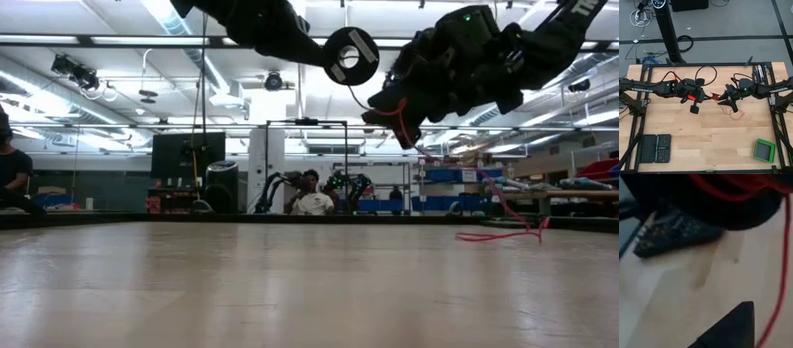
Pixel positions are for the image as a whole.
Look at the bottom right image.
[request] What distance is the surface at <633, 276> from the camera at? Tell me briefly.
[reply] Approximately 0.510 meters.
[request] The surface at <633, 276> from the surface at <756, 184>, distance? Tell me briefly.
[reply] ~0.444 meters
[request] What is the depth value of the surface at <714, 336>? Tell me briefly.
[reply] 0.077 meters.
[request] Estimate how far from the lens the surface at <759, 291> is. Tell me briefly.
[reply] It's roughly 0.349 meters from the lens.
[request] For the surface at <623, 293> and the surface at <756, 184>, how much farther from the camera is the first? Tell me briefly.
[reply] 0.396 meters farther.
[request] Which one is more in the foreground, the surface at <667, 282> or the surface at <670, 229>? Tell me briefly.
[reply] That's the surface at <667, 282>.
